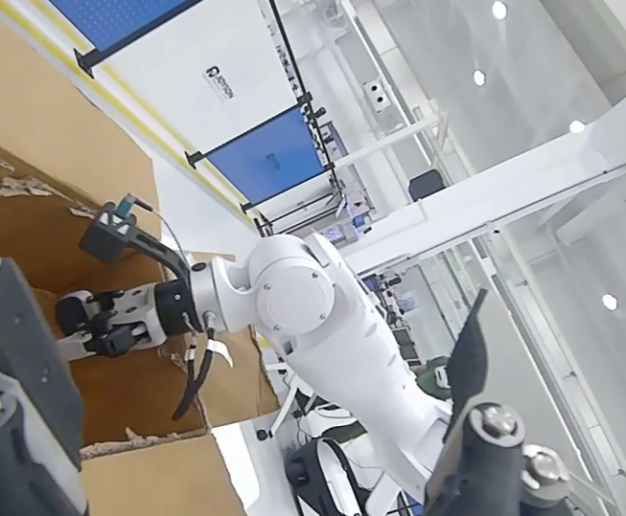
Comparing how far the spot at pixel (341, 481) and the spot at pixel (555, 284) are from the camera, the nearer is the spot at pixel (341, 481).
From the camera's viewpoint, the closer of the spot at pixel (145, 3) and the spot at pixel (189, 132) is the spot at pixel (145, 3).
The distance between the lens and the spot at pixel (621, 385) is 6.93 m.
